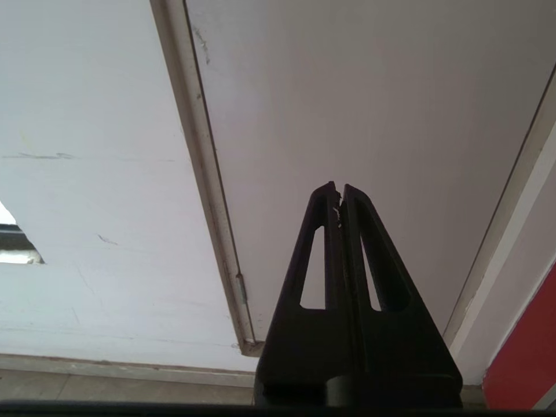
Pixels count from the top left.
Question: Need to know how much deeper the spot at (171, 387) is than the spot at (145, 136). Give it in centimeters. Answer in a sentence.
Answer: Along the optical axis, the spot at (171, 387) is offset behind the spot at (145, 136) by 55.0 centimeters.

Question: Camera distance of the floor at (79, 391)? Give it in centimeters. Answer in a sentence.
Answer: The range from the camera to the floor at (79, 391) is 120.0 centimeters.

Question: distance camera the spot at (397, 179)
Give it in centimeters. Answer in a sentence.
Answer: The camera is separated from the spot at (397, 179) by 64.1 centimeters.

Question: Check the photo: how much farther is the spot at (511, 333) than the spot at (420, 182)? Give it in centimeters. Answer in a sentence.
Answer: Taking the spot at (420, 182) as the reference, the spot at (511, 333) is farther away by 17.4 centimeters.

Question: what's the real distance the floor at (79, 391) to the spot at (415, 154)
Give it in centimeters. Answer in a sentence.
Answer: Taking depth into account, the floor at (79, 391) and the spot at (415, 154) are 121.9 centimeters apart.

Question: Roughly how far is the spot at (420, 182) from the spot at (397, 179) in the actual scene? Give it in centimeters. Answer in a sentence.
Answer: A straight line from the spot at (420, 182) to the spot at (397, 179) would be 4.1 centimeters long.

